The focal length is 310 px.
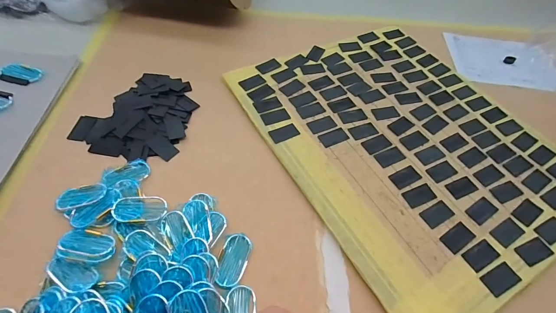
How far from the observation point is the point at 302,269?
338mm

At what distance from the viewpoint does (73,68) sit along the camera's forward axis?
1.621ft

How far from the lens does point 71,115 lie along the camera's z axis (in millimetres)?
441

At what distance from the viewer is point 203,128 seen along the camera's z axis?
0.450m

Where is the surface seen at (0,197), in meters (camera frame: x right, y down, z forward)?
(-0.322, 0.048, 0.358)

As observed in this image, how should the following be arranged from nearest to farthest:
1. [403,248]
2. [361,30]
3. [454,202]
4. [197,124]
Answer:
[403,248] < [454,202] < [197,124] < [361,30]

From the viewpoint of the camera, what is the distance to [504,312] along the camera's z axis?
0.322 metres

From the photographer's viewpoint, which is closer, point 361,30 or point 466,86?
point 466,86

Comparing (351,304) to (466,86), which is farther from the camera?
(466,86)

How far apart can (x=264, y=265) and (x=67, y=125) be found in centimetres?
33.7

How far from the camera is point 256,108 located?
472 mm

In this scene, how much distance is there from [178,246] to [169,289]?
5.7 centimetres

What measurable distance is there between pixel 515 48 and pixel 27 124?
0.868 m

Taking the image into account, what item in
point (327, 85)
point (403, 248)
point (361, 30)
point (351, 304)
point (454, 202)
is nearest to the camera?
point (351, 304)

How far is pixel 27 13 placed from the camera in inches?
22.22

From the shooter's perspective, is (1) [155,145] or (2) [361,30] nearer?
(1) [155,145]

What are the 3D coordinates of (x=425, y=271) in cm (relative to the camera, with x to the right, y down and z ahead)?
(16.1, 12.6, 33.7)

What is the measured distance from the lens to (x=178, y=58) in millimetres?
572

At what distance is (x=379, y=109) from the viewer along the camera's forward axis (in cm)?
48.8

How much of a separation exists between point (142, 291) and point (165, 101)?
28.1cm

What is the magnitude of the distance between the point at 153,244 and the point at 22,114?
28.4 centimetres

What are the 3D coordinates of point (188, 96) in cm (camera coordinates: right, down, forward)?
(-14.1, -9.4, 48.5)

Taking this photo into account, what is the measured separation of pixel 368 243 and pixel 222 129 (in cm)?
25.0
